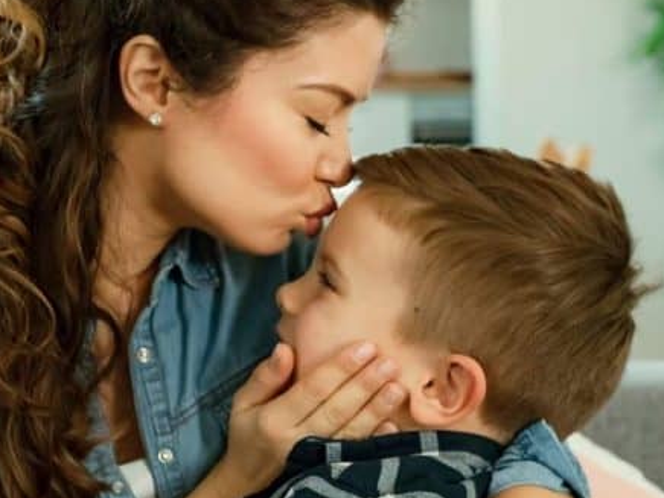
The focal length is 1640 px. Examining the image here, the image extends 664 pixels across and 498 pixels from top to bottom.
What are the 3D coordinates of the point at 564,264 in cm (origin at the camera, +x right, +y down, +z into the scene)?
(18, 1, 125)

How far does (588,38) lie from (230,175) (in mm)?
4309

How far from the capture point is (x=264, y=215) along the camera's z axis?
48.8 inches

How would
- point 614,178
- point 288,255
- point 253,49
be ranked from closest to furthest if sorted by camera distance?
1. point 253,49
2. point 288,255
3. point 614,178

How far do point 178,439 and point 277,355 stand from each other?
13cm

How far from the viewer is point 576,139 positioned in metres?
5.40

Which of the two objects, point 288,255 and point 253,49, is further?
point 288,255

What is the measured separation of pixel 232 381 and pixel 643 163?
424cm

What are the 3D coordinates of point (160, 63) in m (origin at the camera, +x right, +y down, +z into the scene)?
(-0.13, -0.14, 1.23)

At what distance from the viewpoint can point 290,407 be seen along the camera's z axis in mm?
1193

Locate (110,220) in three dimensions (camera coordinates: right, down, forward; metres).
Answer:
(-0.18, -0.02, 1.33)

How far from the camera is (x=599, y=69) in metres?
5.40

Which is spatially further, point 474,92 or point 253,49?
point 474,92

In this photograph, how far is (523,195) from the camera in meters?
1.25

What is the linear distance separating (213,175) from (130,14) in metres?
0.14

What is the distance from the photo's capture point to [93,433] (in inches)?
51.0

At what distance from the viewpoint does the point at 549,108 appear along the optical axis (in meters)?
5.40

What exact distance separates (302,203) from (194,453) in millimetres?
231

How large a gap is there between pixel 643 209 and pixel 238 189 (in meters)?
4.38

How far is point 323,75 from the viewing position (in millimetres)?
1216

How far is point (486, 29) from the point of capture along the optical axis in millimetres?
5424

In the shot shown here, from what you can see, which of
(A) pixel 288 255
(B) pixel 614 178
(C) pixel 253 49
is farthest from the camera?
(B) pixel 614 178

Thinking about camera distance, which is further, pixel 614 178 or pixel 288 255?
pixel 614 178
